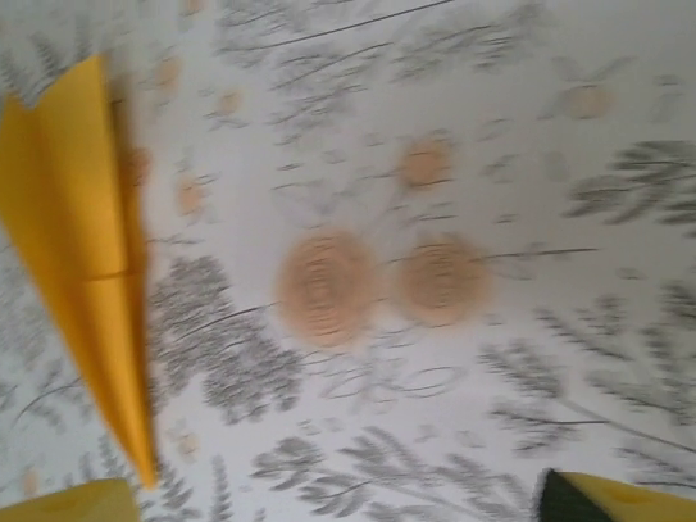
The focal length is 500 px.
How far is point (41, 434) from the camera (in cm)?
26.4
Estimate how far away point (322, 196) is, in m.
0.179
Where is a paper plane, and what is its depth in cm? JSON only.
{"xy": [83, 255], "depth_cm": 22.6}
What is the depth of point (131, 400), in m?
0.215
